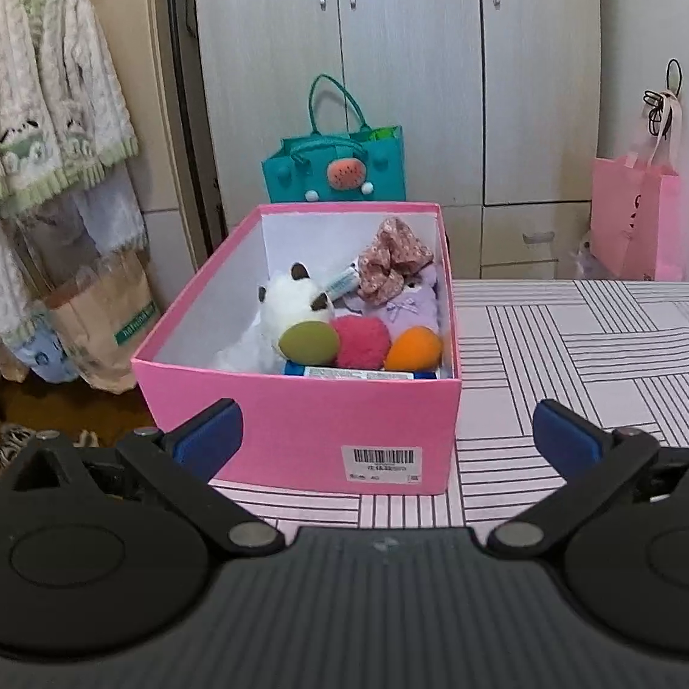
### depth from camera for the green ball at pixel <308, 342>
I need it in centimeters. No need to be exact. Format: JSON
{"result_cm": 38}

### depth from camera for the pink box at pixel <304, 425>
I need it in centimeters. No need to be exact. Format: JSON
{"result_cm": 26}

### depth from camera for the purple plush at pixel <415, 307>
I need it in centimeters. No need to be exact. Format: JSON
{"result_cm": 45}

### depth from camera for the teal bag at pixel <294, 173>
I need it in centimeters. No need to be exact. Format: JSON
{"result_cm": 94}

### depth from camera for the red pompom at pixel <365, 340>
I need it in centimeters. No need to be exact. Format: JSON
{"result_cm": 40}

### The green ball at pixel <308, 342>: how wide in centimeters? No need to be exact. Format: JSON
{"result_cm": 5}

